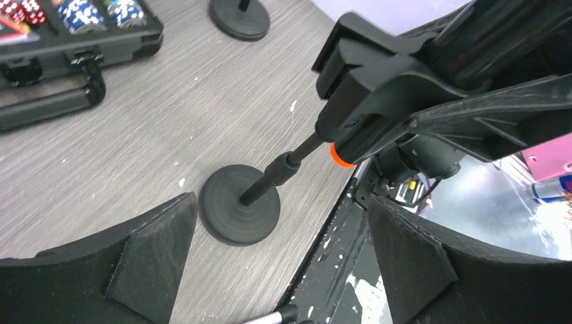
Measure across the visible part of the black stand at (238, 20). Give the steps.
True size ≈ 10.8 cm
Opposite edges: (212, 20), (269, 20)
Size in the image = 269 - 212 = 57 px
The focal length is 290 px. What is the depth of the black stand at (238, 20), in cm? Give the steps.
Distance = focal length * true size / size in the image = 290 * 10.8 / 57 = 54.9 cm
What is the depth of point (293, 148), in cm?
47.0
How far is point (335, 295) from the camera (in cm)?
39.7
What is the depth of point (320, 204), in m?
0.448
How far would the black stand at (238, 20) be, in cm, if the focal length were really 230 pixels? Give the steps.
Distance = focal length * true size / size in the image = 230 * 10.8 / 57 = 43.6 cm
